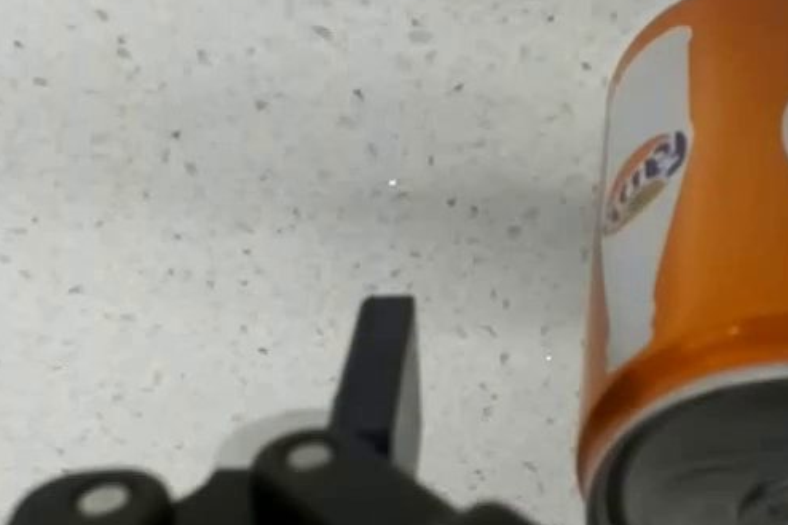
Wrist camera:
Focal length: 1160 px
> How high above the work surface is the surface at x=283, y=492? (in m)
about 0.132 m
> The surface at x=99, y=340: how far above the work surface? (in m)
about 0.000 m
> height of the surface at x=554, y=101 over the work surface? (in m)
about 0.000 m
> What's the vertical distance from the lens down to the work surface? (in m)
about 0.201 m
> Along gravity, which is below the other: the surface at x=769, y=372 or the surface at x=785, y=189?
the surface at x=785, y=189
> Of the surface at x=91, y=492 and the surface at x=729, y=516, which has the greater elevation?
the surface at x=91, y=492
